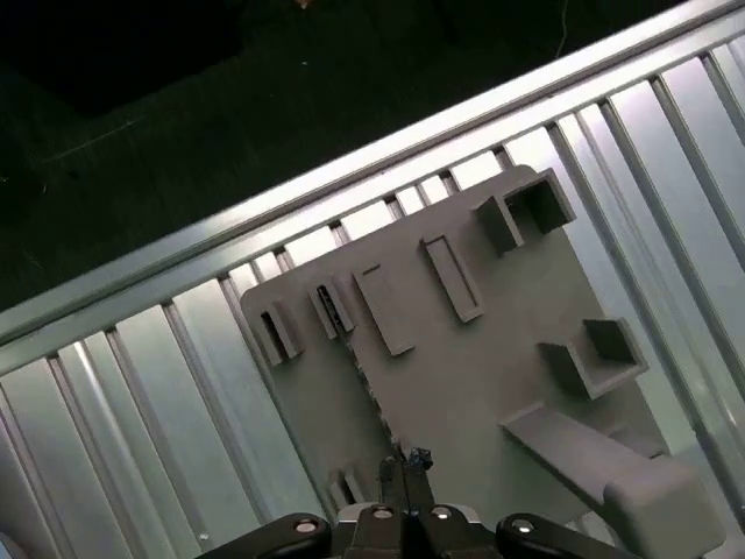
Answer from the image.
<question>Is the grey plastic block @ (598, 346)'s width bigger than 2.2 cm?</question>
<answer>Yes.</answer>
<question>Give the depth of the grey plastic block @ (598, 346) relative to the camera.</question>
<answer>28.8 cm.</answer>
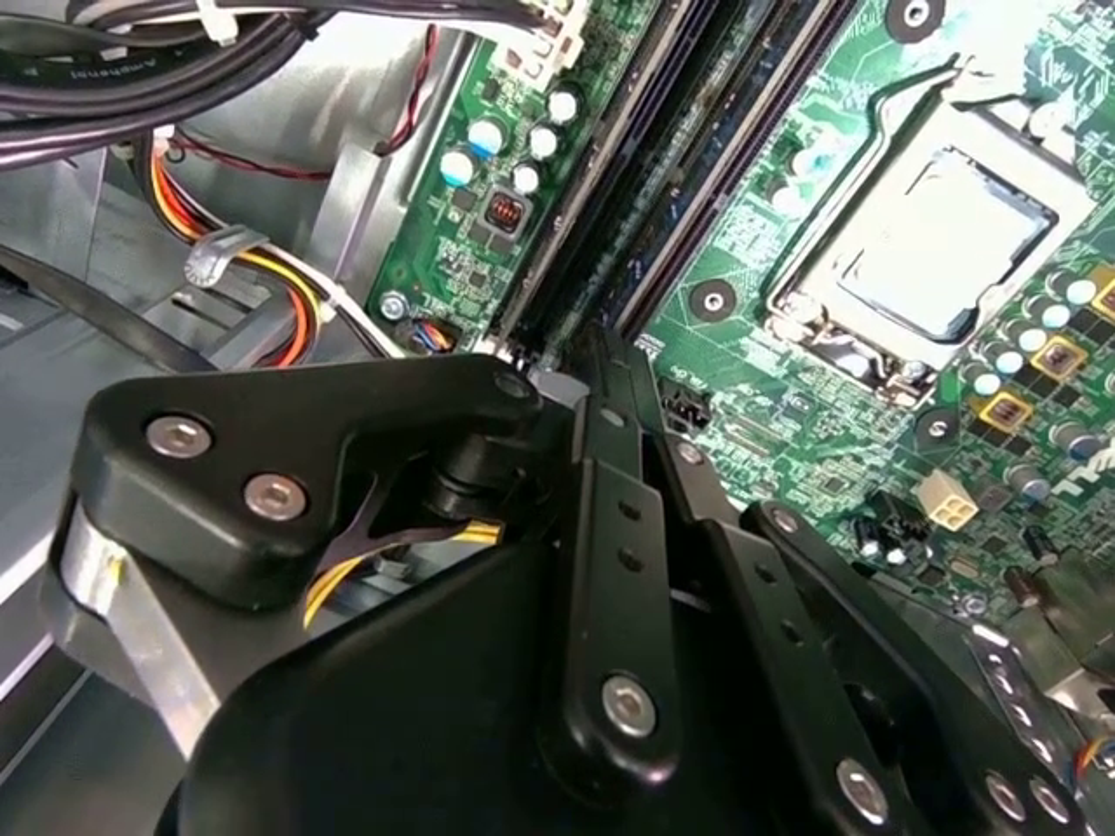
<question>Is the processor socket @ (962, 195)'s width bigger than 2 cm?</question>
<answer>Yes.</answer>
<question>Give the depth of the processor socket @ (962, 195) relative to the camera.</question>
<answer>15.8 cm.</answer>
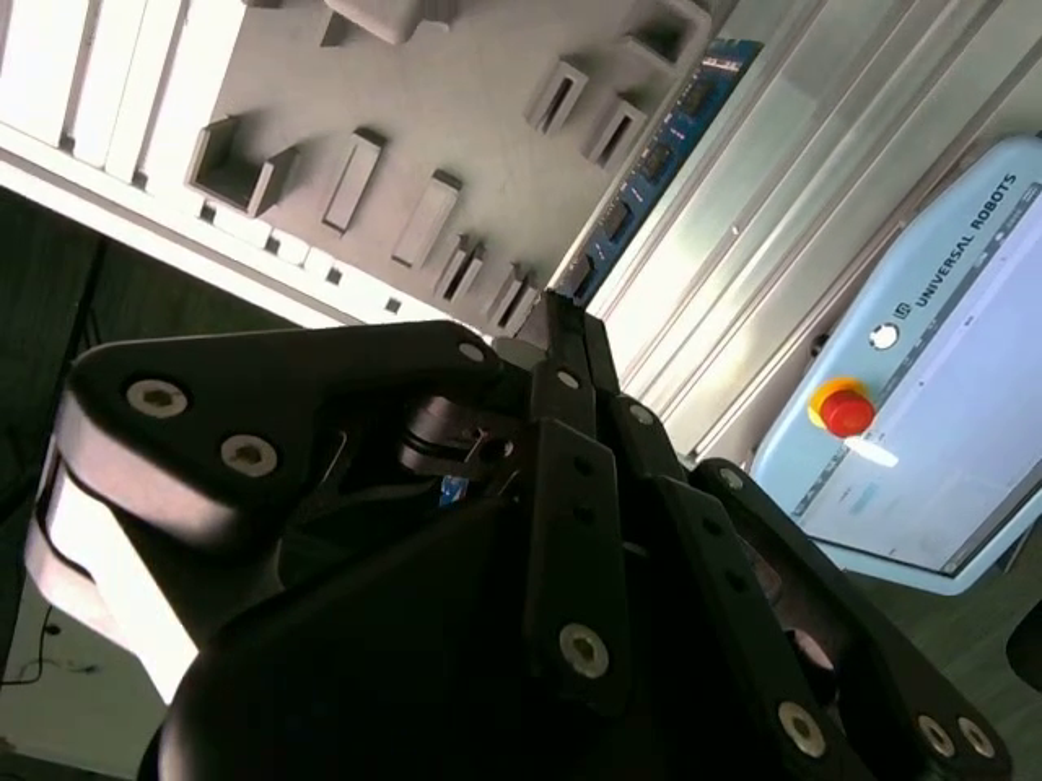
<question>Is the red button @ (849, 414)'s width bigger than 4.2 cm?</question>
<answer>No.</answer>
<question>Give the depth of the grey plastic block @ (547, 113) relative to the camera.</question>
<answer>33.3 cm.</answer>
